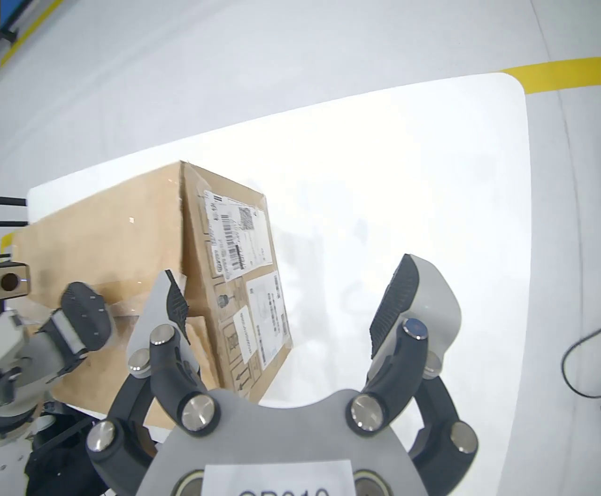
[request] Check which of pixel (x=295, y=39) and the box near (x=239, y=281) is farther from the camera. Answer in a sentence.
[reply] Comparing how far pixel (x=295, y=39) and the box near (x=239, y=281) are from the camera, the farther is pixel (x=295, y=39).
